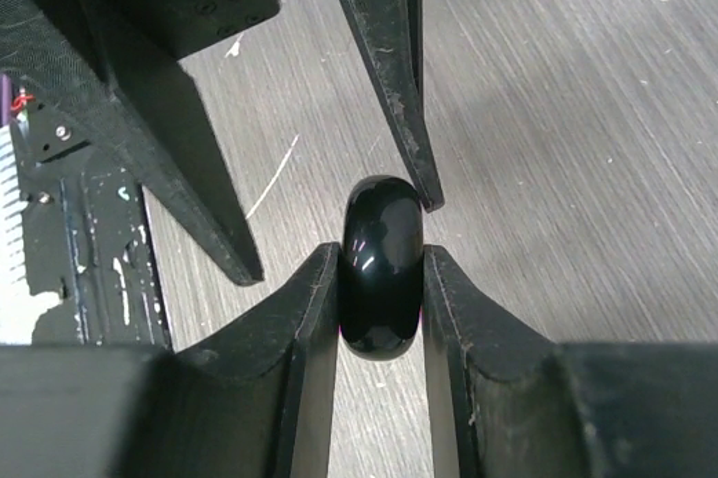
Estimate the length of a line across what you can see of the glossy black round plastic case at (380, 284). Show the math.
Real size ≈ 4.6 cm
Edges: (380, 177), (380, 360)
Size in the image = 360 - 177 = 183 px
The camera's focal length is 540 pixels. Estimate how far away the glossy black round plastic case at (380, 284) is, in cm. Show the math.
Distance from the camera = focal length × real size / size in the image = 540 × 4.6 / 183 = 13.6 cm
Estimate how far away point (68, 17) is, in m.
0.114
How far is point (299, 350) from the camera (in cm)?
8.0
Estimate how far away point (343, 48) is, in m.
0.387
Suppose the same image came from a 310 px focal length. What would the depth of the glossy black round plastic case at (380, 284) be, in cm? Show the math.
Distance from the camera = focal length × real size / size in the image = 310 × 4.6 / 183 = 7.8 cm
